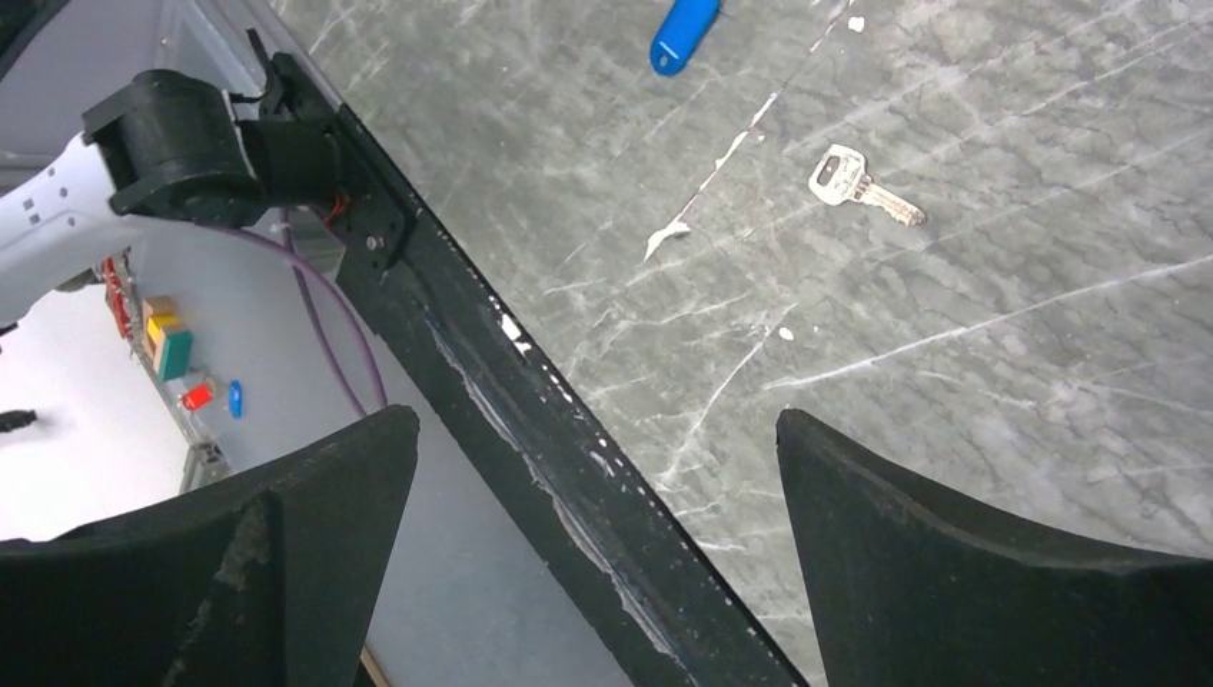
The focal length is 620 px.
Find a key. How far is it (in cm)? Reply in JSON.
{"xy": [840, 182], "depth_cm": 28.3}
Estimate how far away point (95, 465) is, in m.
2.128
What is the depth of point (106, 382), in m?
2.335
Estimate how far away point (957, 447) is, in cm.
28.0
